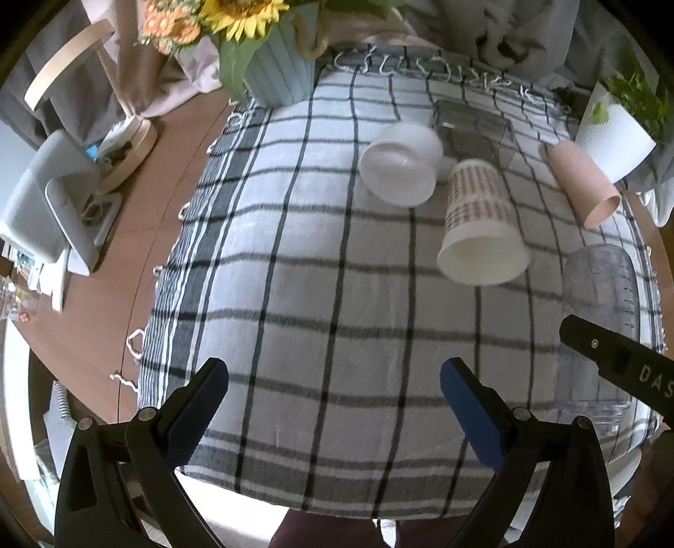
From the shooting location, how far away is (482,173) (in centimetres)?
17.4

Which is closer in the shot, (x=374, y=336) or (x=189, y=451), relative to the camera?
(x=189, y=451)

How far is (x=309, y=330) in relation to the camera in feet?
0.667

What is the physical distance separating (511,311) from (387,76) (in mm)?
405

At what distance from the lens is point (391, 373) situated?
18.7 cm

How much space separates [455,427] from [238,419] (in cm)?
17.5

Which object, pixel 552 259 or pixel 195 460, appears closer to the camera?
pixel 195 460

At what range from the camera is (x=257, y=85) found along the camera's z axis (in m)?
0.270

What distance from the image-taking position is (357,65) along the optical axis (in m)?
0.327

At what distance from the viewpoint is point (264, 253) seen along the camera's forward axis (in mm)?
229

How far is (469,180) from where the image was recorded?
0.177 m

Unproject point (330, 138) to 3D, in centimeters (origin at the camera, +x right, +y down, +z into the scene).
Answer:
(-0.5, -17.7, 27.5)

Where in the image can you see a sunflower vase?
(278, 63)

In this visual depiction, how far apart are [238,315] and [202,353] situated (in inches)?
1.95

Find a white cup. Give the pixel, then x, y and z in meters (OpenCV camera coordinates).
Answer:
(400, 165), at (0.055, -0.100, 0.191)

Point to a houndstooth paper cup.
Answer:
(478, 224)

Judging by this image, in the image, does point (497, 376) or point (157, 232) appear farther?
point (157, 232)

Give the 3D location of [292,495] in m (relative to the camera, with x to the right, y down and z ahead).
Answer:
(-0.033, 0.170, 0.158)

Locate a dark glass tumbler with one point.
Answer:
(472, 131)

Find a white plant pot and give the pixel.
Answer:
[611, 135]

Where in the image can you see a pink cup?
(584, 181)

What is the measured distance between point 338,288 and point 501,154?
0.240 meters

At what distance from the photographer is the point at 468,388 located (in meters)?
0.081
